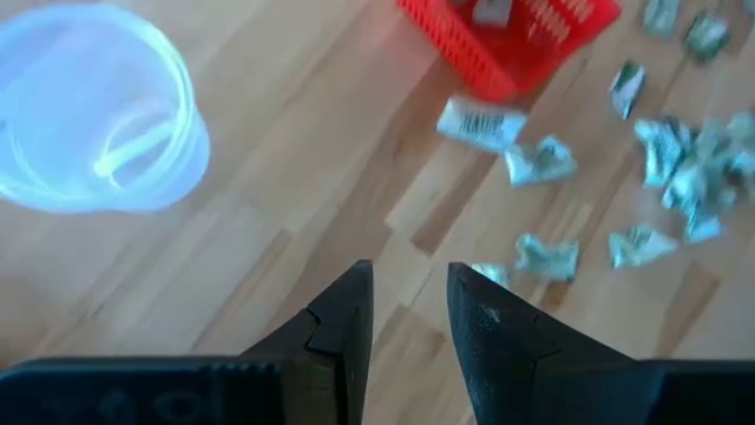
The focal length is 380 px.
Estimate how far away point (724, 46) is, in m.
0.354
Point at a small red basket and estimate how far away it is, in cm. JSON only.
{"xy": [512, 47], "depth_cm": 32.0}
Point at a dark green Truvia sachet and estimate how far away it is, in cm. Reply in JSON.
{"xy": [709, 34], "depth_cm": 34.8}
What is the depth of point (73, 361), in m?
0.036
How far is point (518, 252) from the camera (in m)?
0.295
